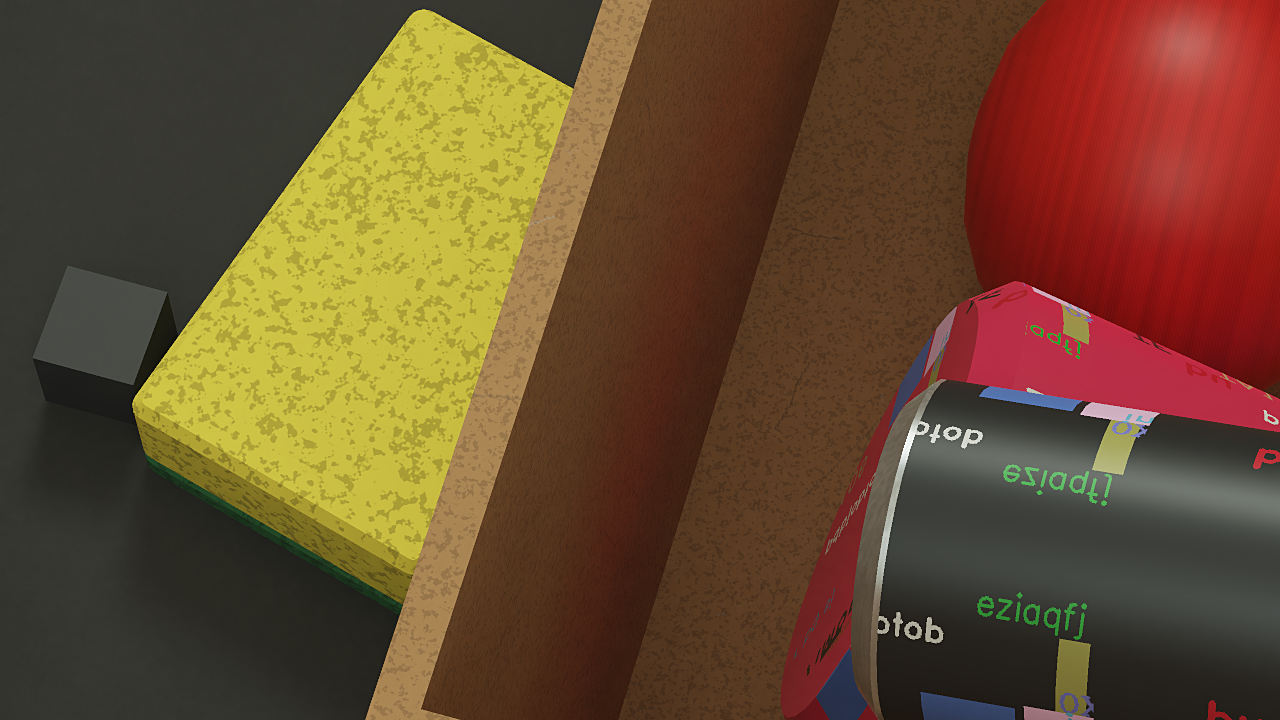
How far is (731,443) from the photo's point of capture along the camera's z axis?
35.88 inches

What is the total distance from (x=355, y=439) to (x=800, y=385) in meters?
0.087

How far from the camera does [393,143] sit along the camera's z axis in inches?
35.82

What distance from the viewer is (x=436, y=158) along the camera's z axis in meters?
0.908

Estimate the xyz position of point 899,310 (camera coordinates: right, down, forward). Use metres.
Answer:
(0.049, -0.009, 0.922)

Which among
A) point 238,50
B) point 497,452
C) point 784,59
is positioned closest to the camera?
point 497,452

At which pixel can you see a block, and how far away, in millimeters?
[102, 343], 903 millimeters

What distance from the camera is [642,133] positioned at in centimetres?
72.9

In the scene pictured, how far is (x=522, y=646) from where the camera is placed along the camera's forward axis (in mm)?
742

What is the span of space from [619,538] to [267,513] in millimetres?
95

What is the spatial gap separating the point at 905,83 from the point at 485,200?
9.0 centimetres

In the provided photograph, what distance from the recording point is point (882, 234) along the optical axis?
0.929 m

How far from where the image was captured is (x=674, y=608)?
35.36 inches

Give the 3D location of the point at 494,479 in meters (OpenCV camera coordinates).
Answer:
(-0.020, 0.016, 0.674)

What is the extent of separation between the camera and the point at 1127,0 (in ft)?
2.829

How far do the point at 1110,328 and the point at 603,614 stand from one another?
0.327 ft

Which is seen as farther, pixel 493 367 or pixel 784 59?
pixel 784 59

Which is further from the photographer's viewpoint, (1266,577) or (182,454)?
(182,454)
